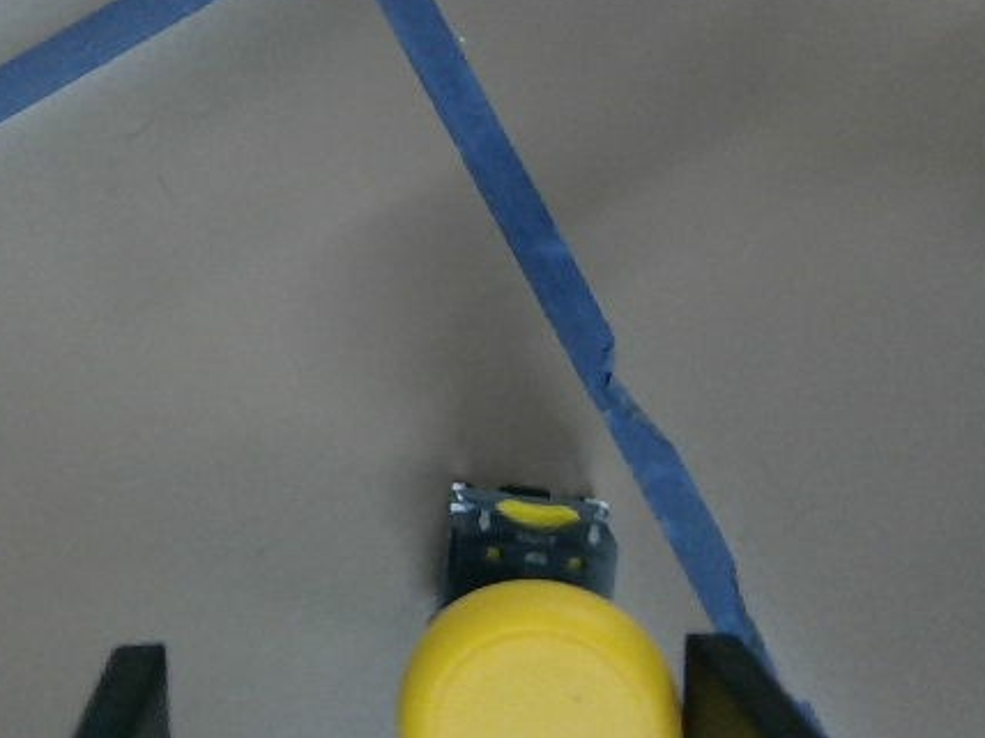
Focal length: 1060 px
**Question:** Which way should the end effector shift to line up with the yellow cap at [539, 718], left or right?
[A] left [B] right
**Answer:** [B]

